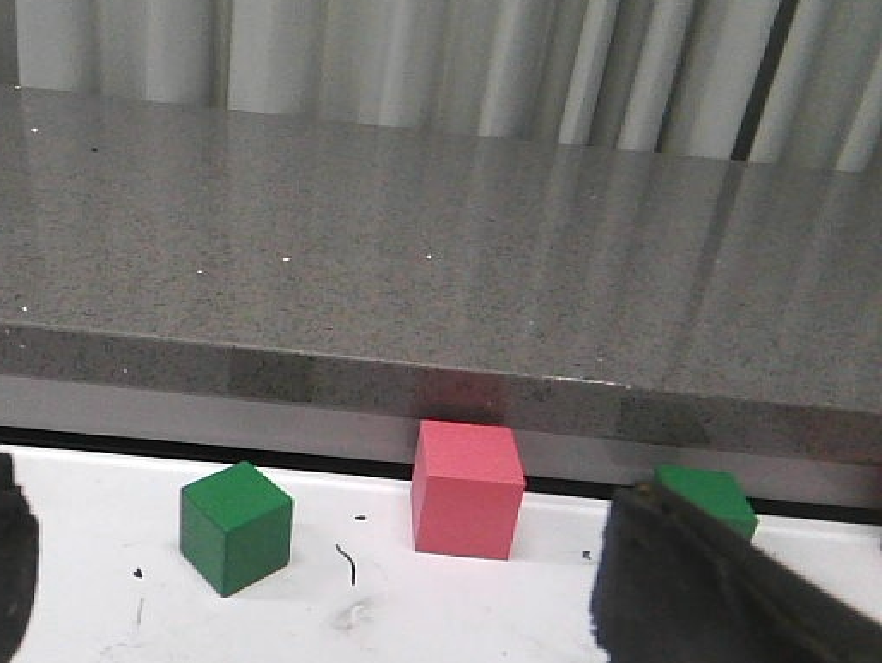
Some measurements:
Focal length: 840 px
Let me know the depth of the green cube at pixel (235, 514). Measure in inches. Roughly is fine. Looks like 19 in.
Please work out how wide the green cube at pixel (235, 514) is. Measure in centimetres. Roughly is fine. The green cube at pixel (235, 514): about 8 cm.
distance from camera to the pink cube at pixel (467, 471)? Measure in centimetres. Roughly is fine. Maybe 51 cm.
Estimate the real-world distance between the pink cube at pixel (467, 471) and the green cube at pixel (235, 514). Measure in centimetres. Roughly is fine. Around 14 cm, point to point.
